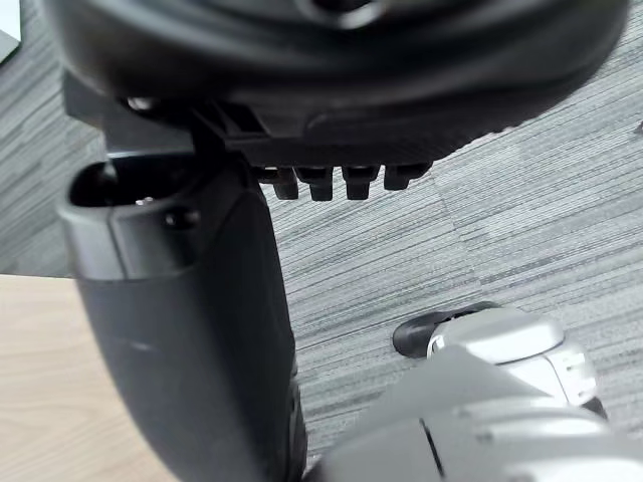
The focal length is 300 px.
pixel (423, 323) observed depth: 53.4 cm
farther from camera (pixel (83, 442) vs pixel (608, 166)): Pixel (608, 166)
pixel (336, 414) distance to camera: 57.5 cm
